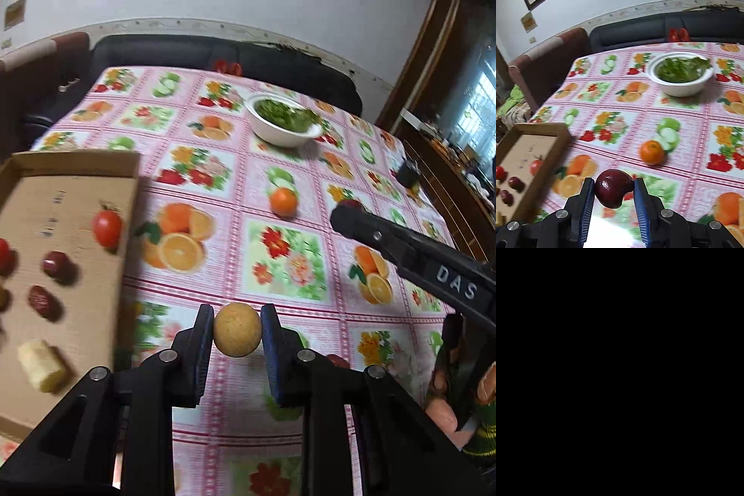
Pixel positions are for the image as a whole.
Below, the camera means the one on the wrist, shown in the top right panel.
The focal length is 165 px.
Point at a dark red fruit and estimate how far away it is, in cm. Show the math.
Position in the image: (613, 189)
Endpoints: (598, 176), (624, 196)
Apparent size = √((624 - 598)² + (196 - 176)²) = 33 px
Actual size ≈ 2.4 cm
Distance from the camera = focal length × actual size / apparent size = 165 × 2.4 / 33 = 12.0 cm
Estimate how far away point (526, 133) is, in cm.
40.9
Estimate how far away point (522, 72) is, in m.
1.123
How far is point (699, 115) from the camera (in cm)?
26.8
